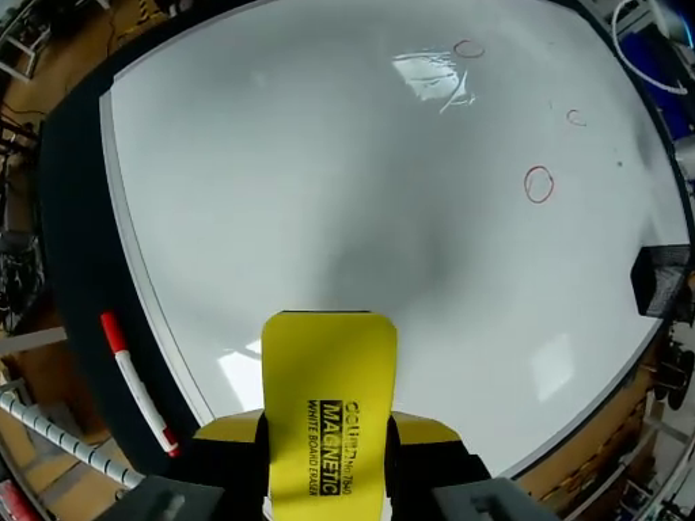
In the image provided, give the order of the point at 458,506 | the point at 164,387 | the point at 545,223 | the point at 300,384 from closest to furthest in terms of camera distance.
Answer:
1. the point at 458,506
2. the point at 300,384
3. the point at 164,387
4. the point at 545,223

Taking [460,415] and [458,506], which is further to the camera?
[460,415]

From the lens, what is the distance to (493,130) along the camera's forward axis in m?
0.218

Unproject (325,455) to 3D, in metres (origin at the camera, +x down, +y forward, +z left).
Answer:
(0.067, 0.082, 0.007)

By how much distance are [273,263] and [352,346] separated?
0.401ft

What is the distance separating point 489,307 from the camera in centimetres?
20.7

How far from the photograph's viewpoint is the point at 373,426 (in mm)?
85

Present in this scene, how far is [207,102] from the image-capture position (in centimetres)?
20.2

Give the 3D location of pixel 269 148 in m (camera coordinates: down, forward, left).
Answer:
(-0.087, 0.203, 0.058)

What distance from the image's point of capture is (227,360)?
19.0cm

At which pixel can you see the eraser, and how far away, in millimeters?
(330, 419), 85 millimeters

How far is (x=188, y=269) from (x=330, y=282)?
10.9cm

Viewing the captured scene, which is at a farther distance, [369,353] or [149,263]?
[149,263]

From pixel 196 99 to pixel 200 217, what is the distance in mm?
116

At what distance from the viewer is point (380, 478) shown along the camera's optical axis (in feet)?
0.266

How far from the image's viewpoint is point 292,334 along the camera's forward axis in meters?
0.091

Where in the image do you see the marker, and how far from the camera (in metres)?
[133,380], 0.178 metres

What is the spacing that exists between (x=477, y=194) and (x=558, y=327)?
0.486ft

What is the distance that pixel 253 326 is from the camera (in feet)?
0.635
